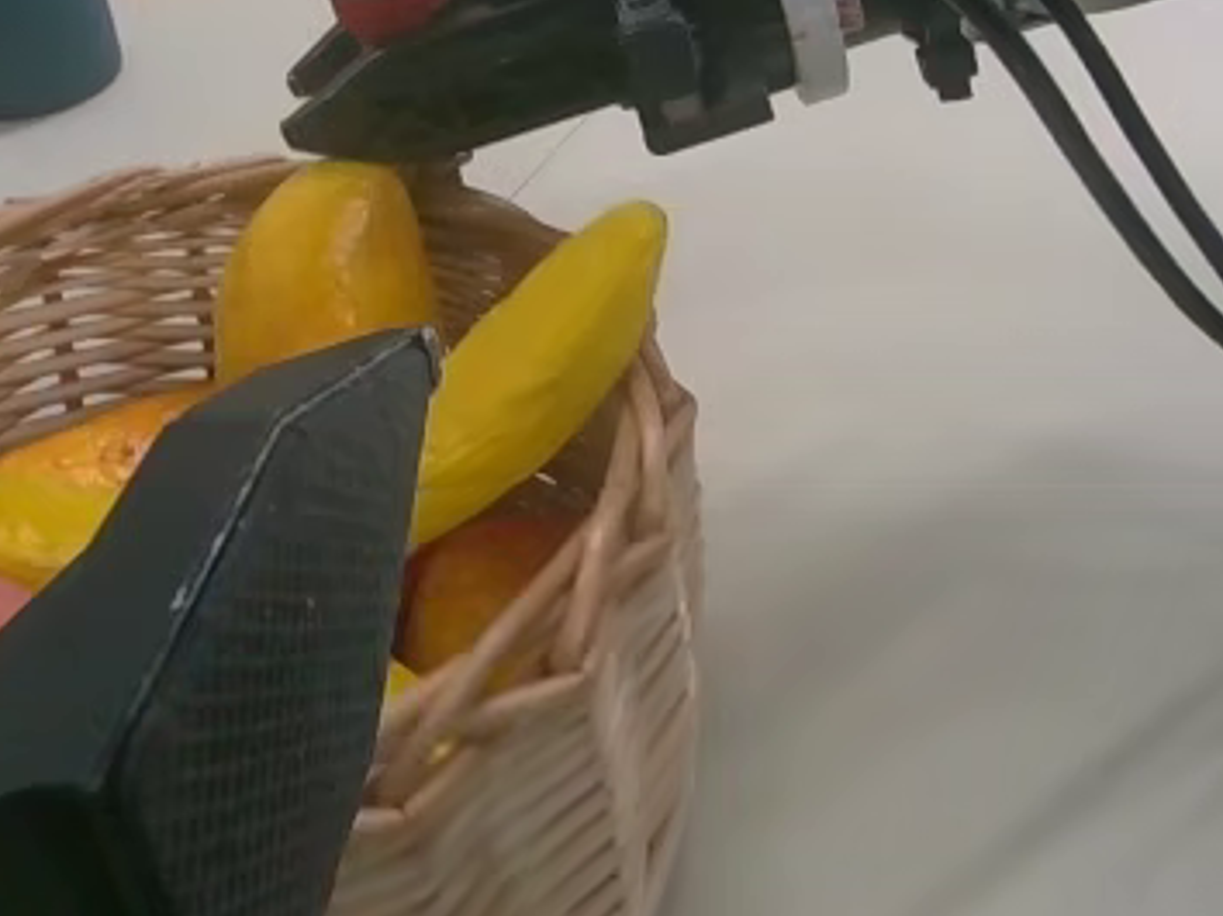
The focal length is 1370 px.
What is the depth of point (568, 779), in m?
0.20
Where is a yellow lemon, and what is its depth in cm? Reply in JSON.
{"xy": [326, 264], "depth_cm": 27.3}
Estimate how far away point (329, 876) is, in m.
0.08
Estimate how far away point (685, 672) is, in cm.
23.4
